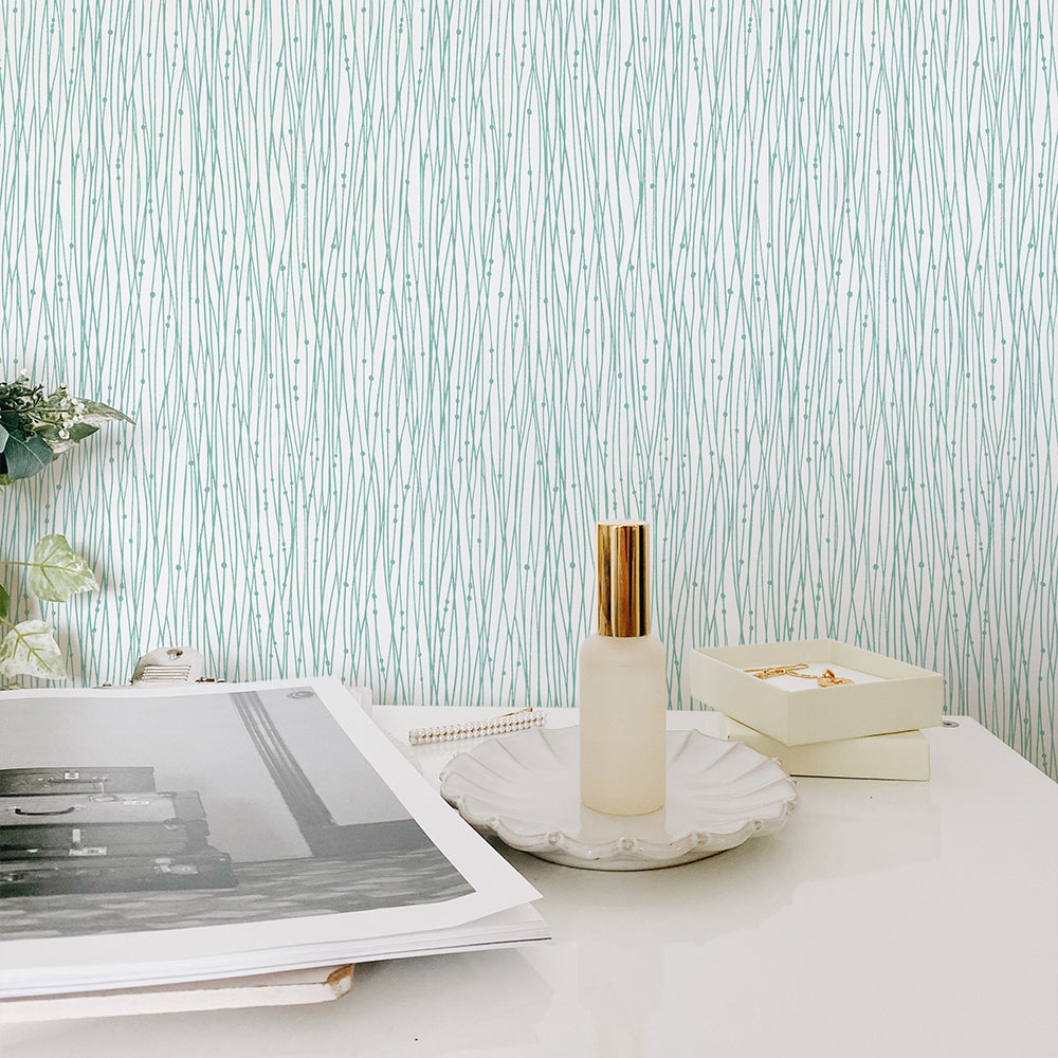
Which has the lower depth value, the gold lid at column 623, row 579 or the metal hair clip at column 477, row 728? the gold lid
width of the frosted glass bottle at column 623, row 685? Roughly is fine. ~3 centimetres
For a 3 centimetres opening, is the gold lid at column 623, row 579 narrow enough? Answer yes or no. yes
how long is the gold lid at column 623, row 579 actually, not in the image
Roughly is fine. ~4 centimetres
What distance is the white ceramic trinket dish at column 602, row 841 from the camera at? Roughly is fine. ~58 centimetres
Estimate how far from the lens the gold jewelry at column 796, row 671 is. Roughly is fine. ~76 centimetres
